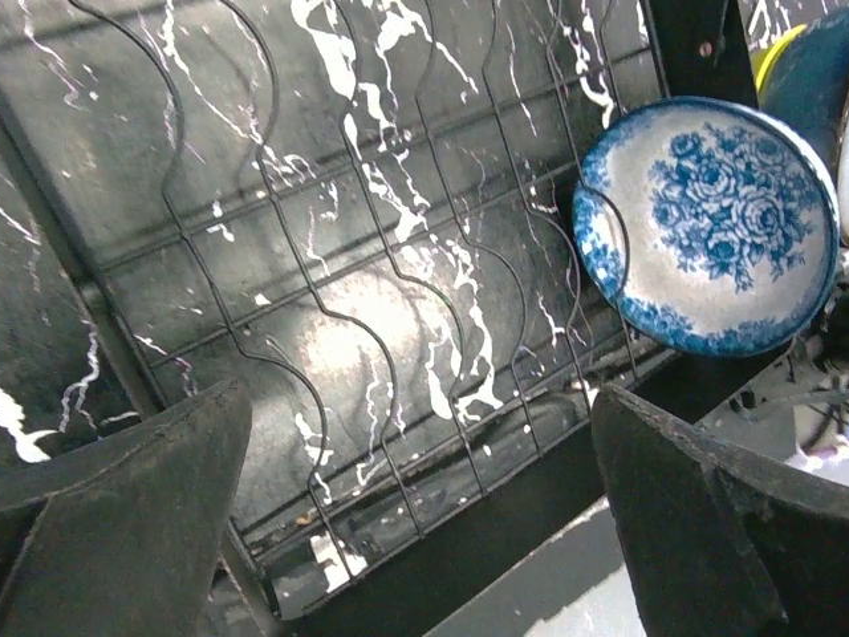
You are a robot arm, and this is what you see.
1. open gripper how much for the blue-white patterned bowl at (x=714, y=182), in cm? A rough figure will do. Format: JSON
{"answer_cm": 11}
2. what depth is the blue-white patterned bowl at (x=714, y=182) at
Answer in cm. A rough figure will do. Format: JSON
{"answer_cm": 26}
